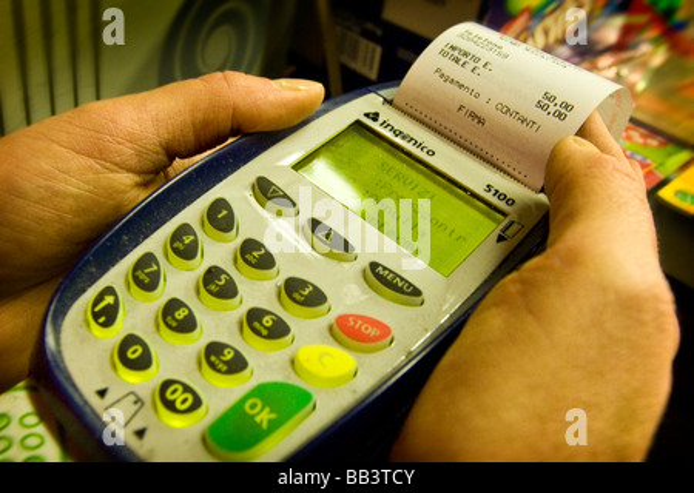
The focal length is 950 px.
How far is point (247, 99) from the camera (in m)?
0.276
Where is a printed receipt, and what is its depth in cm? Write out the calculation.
Position in the image: (505, 97)
Edges: (406, 76), (625, 122)
Apparent size = sqrt((625 - 406)^2 + (122 - 76)^2) = 224 px
Actual size: about 6.3 cm
Depth = focal length * actual size / apparent size = 950 * 6.3 / 224 = 26.7 cm
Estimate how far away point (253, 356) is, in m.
0.233
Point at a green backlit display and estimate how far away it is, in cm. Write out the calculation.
Position in the image: (401, 196)
Edges: (318, 148), (480, 242)
Apparent size = sqrt((480 - 318)^2 + (242 - 148)^2) = 187 px
Actual size: about 5.2 cm
Depth = focal length * actual size / apparent size = 950 * 5.2 / 187 = 26.4 cm
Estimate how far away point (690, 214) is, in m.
0.313
